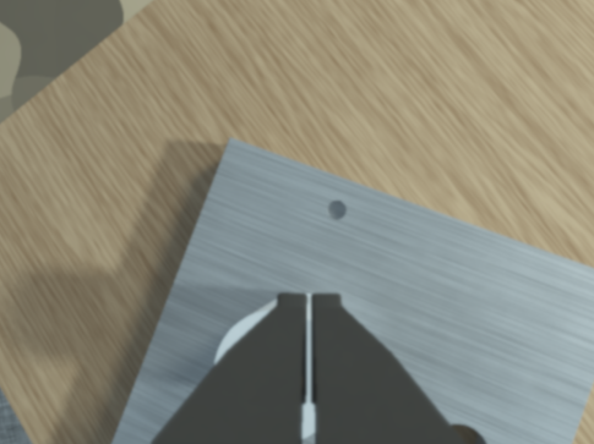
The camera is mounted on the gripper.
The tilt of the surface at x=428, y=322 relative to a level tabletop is 0°.
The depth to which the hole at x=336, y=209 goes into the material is 5 mm.
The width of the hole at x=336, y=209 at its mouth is 8 mm.
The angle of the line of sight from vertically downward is 9°.
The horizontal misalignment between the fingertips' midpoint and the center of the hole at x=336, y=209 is 32 mm.
